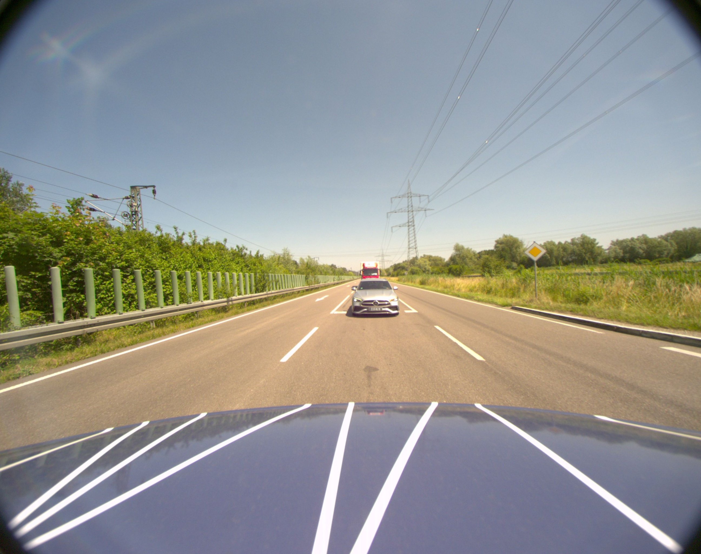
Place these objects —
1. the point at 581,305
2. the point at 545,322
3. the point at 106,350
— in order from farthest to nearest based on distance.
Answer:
1. the point at 581,305
2. the point at 545,322
3. the point at 106,350

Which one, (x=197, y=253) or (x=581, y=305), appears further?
(x=197, y=253)

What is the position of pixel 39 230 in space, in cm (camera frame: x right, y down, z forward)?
(-978, -154, 771)

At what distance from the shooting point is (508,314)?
1009cm

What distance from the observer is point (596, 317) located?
291 inches

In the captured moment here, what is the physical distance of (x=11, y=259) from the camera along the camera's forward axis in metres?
7.24

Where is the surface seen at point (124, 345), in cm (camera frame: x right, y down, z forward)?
(-579, 167, 628)

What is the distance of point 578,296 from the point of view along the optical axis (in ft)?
35.1

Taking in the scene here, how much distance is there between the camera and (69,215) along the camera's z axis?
29.3ft

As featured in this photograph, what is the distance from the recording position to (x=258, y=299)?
14.4 meters

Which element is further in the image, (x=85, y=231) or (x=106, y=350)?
(x=85, y=231)

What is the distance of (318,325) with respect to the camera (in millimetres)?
8604

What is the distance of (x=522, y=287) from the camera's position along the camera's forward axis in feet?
47.9

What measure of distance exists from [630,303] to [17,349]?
16455 millimetres

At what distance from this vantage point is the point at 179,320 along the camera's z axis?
896 centimetres

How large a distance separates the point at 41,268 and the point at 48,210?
1.91 m

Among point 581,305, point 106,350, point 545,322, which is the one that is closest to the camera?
point 106,350

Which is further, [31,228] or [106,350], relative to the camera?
[31,228]

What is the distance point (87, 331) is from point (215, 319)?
443 centimetres

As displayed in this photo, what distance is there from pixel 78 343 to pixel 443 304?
45.1 feet

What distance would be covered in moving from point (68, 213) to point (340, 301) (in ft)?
42.2

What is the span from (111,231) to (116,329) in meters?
7.09

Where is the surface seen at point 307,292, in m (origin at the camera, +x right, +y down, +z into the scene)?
(-4.72, 1.34, 25.85)
